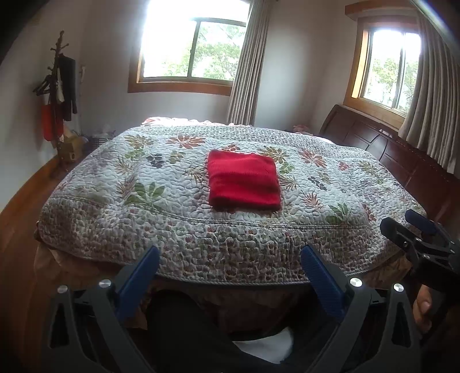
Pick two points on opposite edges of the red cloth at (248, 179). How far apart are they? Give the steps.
Real size: about 21.7 cm
Edges: (208, 179), (278, 180)
Size in pixels = sqrt((278 - 208)^2 + (180 - 179)^2) = 70 px
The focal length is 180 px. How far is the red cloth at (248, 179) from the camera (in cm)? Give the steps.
Depth = focal length * real size / size in pixels = 180 * 21.7 / 70 = 55.8 cm
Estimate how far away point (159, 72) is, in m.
1.819
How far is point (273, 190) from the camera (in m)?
0.522
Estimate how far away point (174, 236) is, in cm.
38.9
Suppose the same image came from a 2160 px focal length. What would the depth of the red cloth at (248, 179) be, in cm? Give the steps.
Depth = focal length * real size / size in pixels = 2160 * 21.7 / 70 = 669.6 cm
